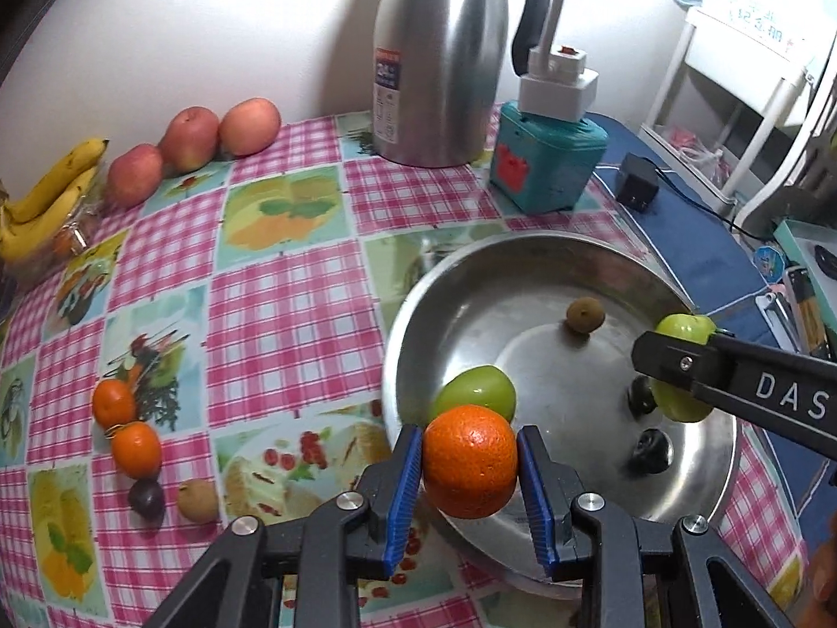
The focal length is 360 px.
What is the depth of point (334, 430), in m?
0.183
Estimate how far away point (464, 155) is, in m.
0.320
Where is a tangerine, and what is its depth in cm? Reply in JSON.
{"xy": [470, 443], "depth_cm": 10.5}
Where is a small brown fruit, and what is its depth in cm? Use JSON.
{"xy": [586, 315], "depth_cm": 22.3}
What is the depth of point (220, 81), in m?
0.254
